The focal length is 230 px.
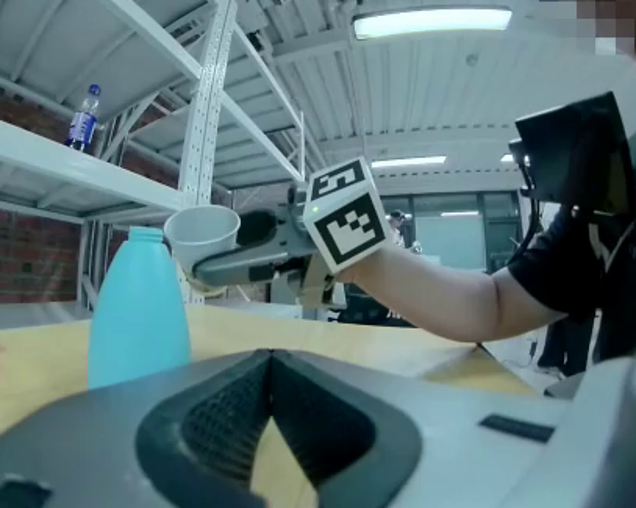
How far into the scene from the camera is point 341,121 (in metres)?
3.040

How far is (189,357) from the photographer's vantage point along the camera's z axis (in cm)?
16.4

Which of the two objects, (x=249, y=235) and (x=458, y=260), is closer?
(x=249, y=235)

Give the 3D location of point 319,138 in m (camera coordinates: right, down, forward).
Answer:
(0.068, -1.836, 3.511)

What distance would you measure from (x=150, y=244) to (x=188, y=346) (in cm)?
8.5

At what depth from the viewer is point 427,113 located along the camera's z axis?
2.834m

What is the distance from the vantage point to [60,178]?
0.766ft

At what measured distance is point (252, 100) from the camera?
119.8 cm

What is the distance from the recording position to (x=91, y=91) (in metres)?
0.312

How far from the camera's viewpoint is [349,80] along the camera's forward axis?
2251 mm

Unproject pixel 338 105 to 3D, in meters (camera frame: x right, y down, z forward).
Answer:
(0.315, -1.872, 2.689)

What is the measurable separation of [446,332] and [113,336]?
0.337 m

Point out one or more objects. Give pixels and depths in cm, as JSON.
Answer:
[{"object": "bottle", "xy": [138, 308], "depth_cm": 12.4}, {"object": "cup", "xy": [200, 235], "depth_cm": 24.5}]

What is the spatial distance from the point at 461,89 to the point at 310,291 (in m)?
3.367

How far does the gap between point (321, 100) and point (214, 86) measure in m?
2.432

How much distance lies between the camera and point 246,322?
1.459 feet

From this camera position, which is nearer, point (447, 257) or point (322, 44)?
point (322, 44)

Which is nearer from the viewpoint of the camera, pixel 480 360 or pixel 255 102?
pixel 480 360
